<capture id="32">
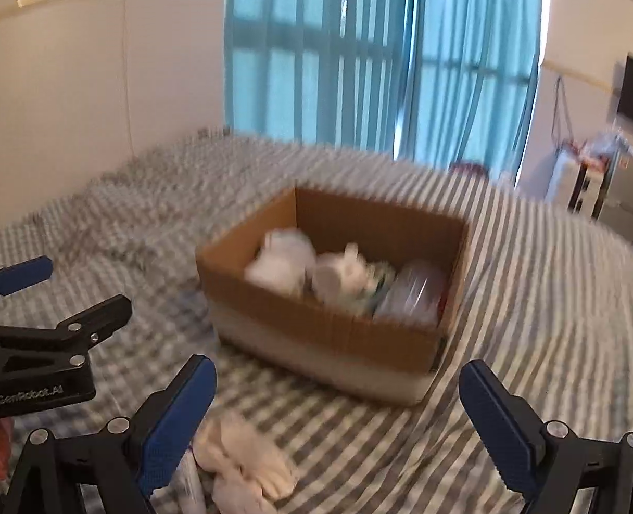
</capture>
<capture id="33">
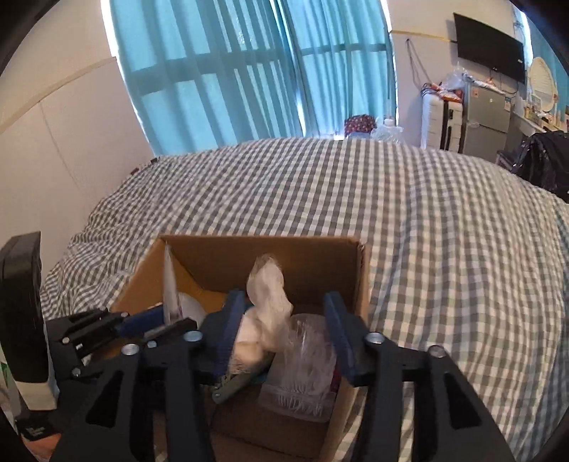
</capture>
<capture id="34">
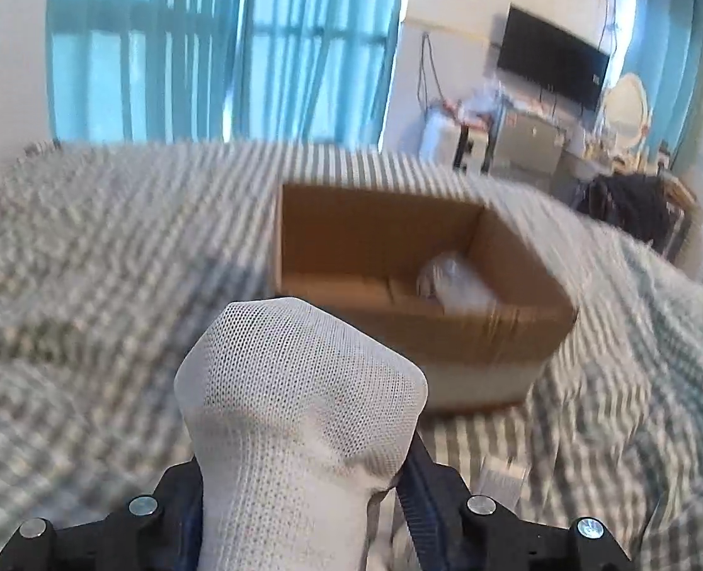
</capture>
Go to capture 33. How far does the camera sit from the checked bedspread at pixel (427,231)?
243 mm.

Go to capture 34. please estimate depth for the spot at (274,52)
1980 mm.

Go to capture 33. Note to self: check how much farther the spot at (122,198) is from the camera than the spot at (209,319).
439 mm.

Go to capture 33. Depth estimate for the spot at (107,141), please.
507 mm.

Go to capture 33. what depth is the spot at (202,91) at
872 mm.

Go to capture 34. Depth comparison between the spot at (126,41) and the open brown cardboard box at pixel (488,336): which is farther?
The spot at (126,41).

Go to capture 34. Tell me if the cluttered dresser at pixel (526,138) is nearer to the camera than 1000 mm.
No.

